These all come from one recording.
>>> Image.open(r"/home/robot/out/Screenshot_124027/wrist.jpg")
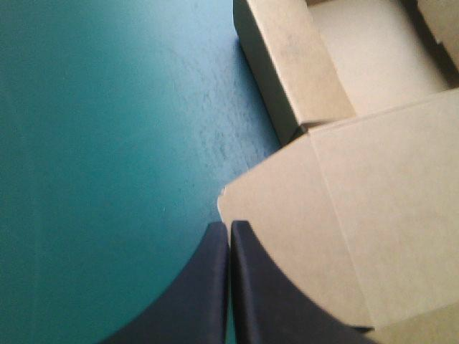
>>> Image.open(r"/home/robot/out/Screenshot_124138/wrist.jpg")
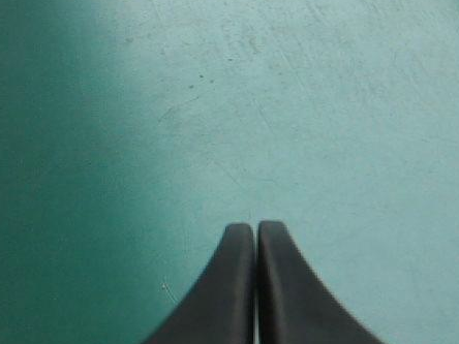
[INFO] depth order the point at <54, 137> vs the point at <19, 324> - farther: The point at <54, 137>.
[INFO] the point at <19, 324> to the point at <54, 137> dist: 13.0 cm.
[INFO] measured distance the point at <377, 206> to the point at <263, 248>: 24.1 cm.
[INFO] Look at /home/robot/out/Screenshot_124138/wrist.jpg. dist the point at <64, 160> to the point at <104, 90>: 6.7 cm.
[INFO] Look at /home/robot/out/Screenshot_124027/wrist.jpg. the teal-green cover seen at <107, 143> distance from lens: 41.6 cm.
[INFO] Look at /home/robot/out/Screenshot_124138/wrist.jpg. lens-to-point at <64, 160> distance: 36.3 cm.
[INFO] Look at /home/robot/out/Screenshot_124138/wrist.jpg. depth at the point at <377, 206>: 32.6 cm.
